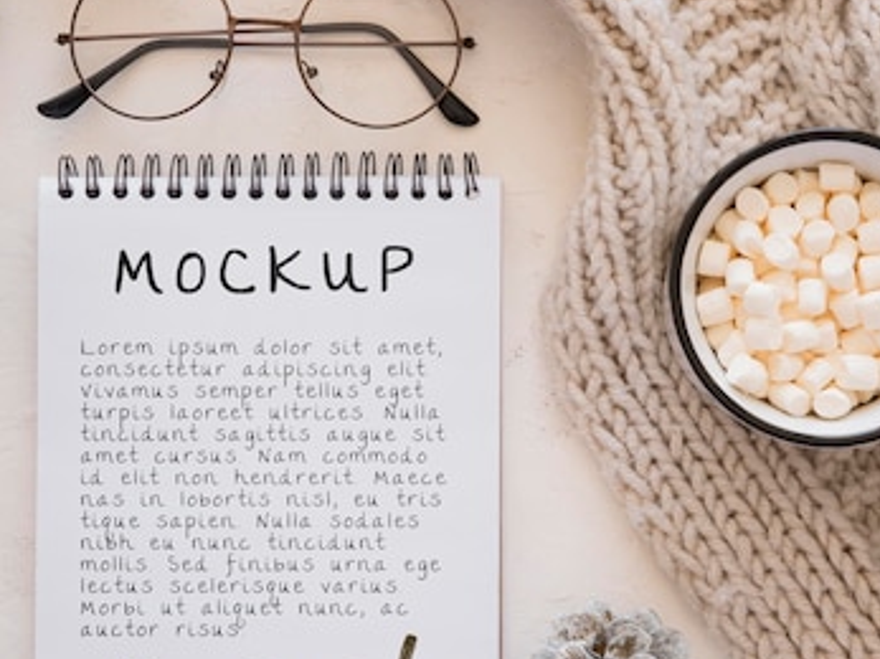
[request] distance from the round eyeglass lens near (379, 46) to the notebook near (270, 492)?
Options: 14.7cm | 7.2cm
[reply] 14.7cm
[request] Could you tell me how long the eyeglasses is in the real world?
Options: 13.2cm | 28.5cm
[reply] 13.2cm
